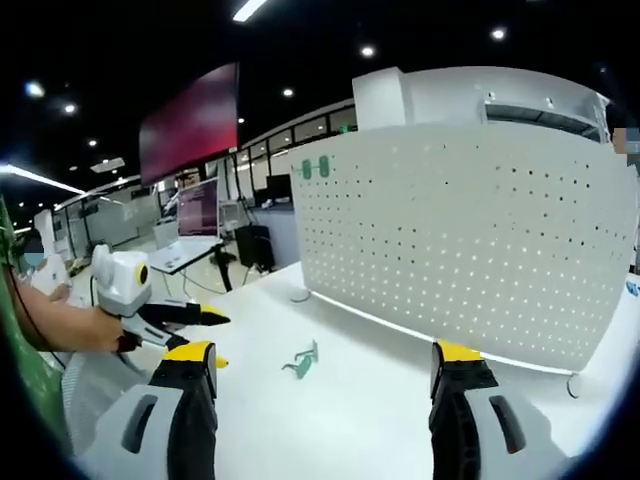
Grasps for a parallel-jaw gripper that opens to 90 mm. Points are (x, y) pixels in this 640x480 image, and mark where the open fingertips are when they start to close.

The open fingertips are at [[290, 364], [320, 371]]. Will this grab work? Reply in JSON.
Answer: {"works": true}

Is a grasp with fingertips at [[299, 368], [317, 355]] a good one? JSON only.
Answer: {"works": false, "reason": "finger_hits_object"}

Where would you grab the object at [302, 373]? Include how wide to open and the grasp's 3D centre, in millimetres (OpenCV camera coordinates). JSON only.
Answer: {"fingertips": [[294, 363], [316, 372]], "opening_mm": 43, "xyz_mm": [-31, 200, 310]}

